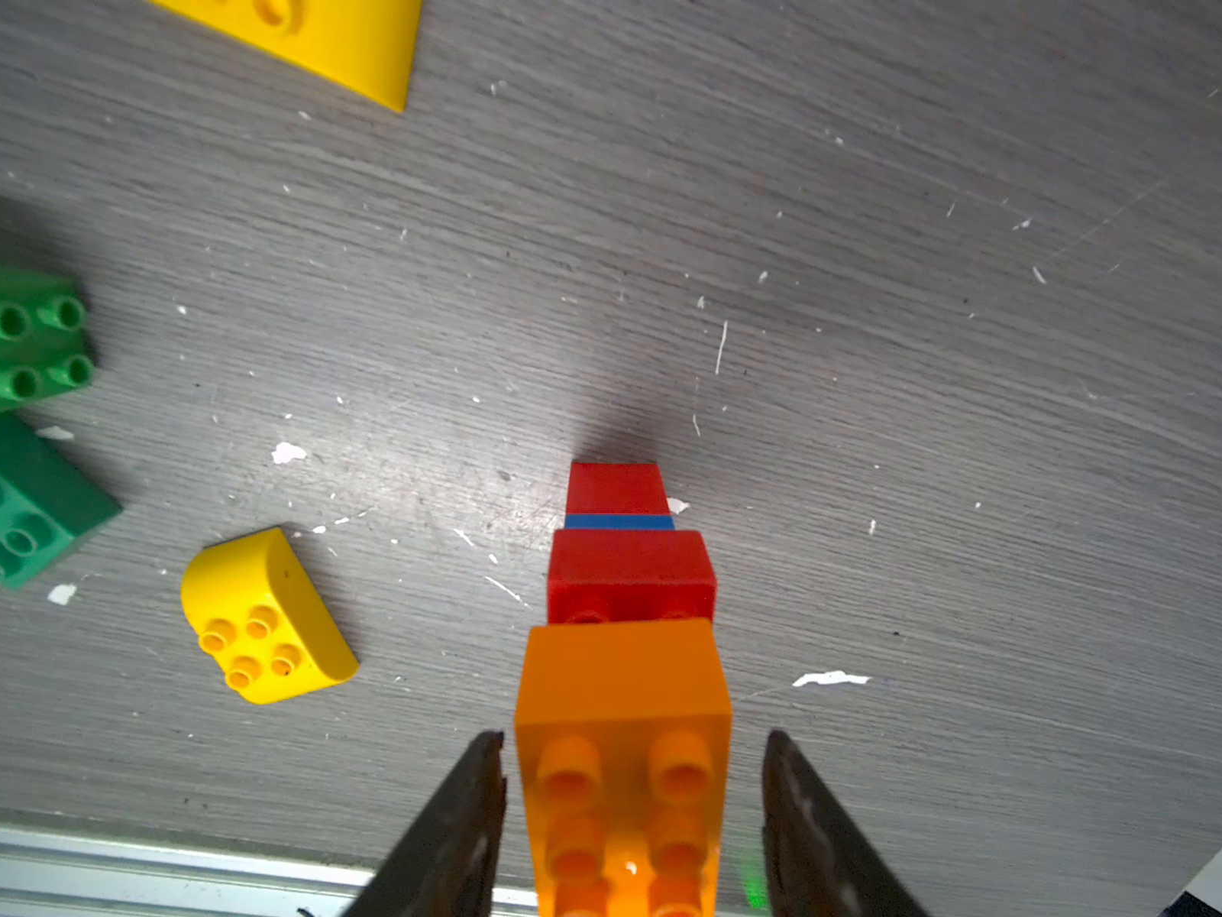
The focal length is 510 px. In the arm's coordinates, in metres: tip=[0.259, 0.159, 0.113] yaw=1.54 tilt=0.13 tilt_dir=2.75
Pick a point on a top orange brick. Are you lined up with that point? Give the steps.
Top orange brick: pixel (624, 698)
Where the gripper would land: (644, 756)
Offset right in the picture: about -0.004 m
Offset up in the picture: about 0.025 m
Picture right, in the arm's axes = (cos(yaw), sin(yaw)) = (cos(1.54), sin(1.54)) = (0.031, 1.000)
Picture up, in the arm's axes = (-sin(yaw), cos(yaw)) = (-1.000, 0.031)
Move = offset right * picture right + offset up * picture up = -0.004 * (0.031, 1.000) + 0.025 * (-1.000, 0.031) = (-0.025, -0.003) m
New position = tip + move = (0.259, 0.159) + (-0.025, -0.003) = (0.234, 0.156) m
Distance to move = sqrt((-0.025)^2 + (-0.003)^2) = 0.025 m
Lined up (within 0.02 m)? 0.025 >= 0.02, so no
